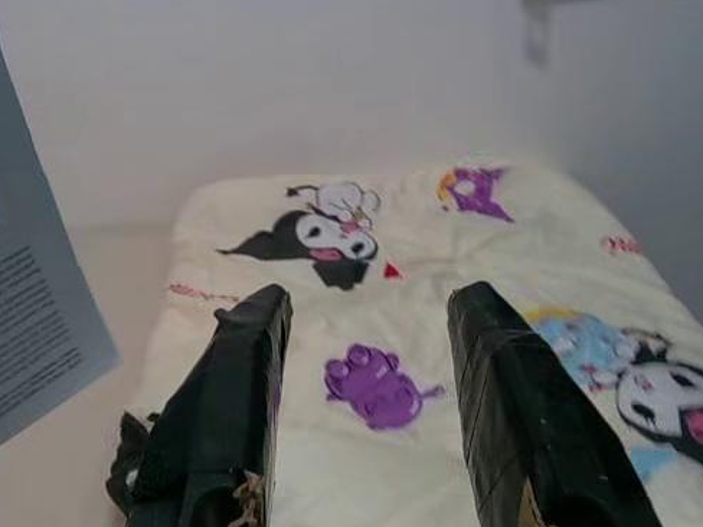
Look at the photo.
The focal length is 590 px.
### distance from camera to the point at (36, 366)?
The depth is 25.3 centimeters.

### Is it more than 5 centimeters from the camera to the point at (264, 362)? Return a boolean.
True

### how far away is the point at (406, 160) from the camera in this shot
It's roughly 91.5 centimeters from the lens.

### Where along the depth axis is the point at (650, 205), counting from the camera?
Approximately 97.5 centimeters.

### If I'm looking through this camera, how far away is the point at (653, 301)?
The depth is 68.4 centimeters.

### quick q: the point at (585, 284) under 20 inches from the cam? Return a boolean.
False

